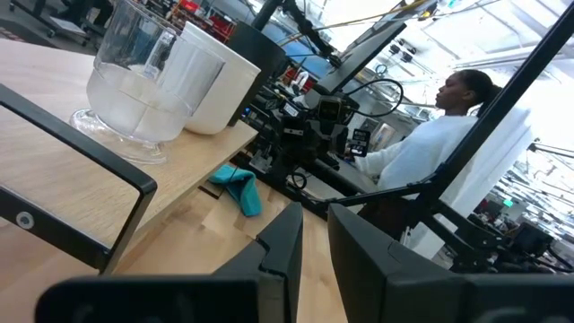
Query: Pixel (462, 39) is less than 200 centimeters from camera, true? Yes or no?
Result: No
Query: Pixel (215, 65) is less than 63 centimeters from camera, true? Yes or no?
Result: Yes
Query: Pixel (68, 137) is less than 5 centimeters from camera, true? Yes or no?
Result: No
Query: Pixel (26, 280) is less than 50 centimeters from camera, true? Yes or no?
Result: Yes
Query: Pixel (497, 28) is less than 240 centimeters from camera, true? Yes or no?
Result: No
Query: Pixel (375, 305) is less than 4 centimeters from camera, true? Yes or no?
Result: No
